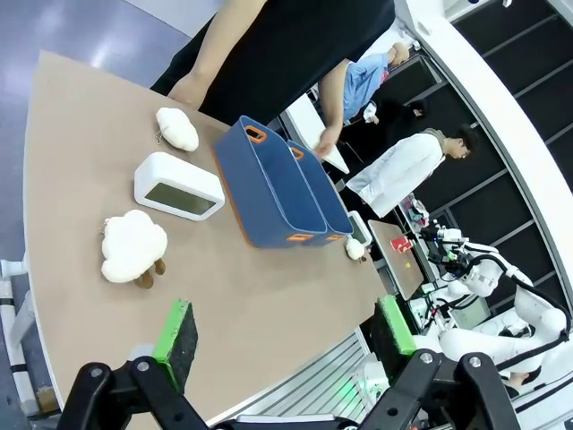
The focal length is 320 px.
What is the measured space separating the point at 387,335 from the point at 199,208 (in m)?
0.413

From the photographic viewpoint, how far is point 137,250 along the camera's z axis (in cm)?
34.2

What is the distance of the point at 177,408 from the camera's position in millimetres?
74

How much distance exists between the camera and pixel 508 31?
131.72 inches

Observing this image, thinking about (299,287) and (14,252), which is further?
(14,252)

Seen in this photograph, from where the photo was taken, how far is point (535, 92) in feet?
10.884

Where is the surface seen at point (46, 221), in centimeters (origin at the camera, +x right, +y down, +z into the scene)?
(-26.9, 0.2, 29.4)

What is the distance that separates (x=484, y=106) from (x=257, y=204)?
14.762ft

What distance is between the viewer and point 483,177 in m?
4.046

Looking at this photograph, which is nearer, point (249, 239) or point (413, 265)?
point (249, 239)

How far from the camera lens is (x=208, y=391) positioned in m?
0.364

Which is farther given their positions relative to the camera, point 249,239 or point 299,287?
point 299,287

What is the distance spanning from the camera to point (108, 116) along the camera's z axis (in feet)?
1.486

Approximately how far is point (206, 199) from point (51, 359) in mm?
309

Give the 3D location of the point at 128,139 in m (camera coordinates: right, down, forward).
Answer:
(-0.255, -0.130, 0.472)

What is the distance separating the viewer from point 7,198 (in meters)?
0.970

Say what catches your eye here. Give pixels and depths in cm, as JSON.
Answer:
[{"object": "table", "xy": [81, 135], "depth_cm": 38.9}]

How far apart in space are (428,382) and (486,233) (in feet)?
15.739
